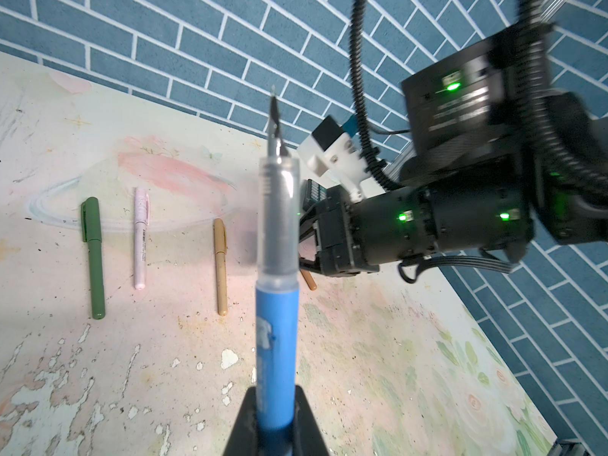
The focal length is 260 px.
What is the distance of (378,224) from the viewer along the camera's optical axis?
0.645ft

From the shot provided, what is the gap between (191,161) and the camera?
42.2cm

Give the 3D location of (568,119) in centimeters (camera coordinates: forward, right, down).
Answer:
(14.6, 12.6, -4.8)

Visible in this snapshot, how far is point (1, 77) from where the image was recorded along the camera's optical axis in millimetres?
312

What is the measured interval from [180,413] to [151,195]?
0.256 m

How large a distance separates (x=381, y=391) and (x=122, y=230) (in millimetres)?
388

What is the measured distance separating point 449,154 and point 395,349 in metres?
0.346

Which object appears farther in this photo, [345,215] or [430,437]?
[430,437]

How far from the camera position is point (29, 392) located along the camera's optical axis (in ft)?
0.518

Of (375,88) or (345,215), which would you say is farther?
(375,88)

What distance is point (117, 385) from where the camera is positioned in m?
0.191

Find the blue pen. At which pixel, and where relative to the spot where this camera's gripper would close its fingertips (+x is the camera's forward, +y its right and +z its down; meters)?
(277, 315), offset (-0.026, 0.006, -0.037)

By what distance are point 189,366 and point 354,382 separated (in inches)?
8.48

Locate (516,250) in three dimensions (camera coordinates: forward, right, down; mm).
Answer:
(176, 130, 14)

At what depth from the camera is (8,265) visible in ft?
0.646

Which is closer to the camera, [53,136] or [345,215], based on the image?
[345,215]

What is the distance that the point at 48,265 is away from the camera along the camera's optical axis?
0.214 meters

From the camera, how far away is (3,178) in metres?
0.238
